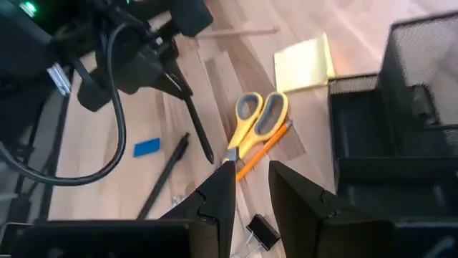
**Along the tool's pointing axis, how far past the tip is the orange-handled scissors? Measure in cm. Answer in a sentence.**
The along-axis distance from the fingertips to the orange-handled scissors works out to 17.8 centimetres.

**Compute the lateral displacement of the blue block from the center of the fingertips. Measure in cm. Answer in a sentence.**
The left/right gap between the gripper fingers and the blue block measures 14.5 centimetres left.

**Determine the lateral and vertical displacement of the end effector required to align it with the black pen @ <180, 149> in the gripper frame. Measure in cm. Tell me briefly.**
Move 8.5 centimetres left and 8.6 centimetres down.

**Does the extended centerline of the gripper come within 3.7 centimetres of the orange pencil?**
Nope.

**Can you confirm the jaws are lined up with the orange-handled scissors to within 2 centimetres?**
Nope.

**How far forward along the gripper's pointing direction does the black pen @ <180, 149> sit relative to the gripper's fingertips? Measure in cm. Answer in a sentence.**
Depth-wise, along the approach, the black pen @ <180, 149> lies in front of the fingers by 20.1 centimetres.

